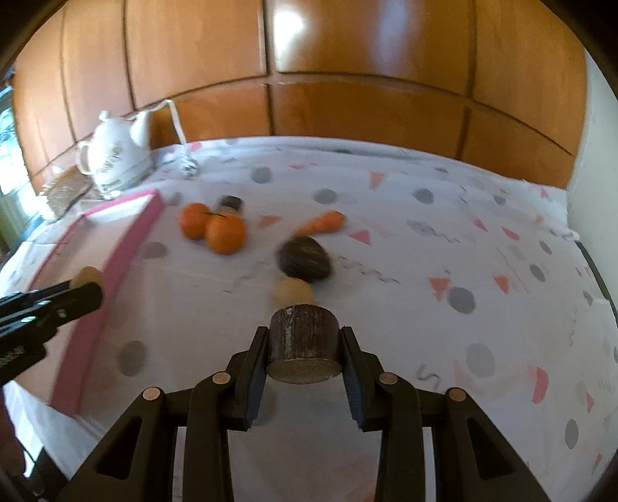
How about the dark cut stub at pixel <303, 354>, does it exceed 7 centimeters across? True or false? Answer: false
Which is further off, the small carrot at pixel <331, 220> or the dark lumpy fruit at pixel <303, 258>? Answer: the small carrot
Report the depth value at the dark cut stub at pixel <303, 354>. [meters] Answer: 0.091 meters
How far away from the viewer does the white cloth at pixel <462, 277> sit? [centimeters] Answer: 19.6 centimeters
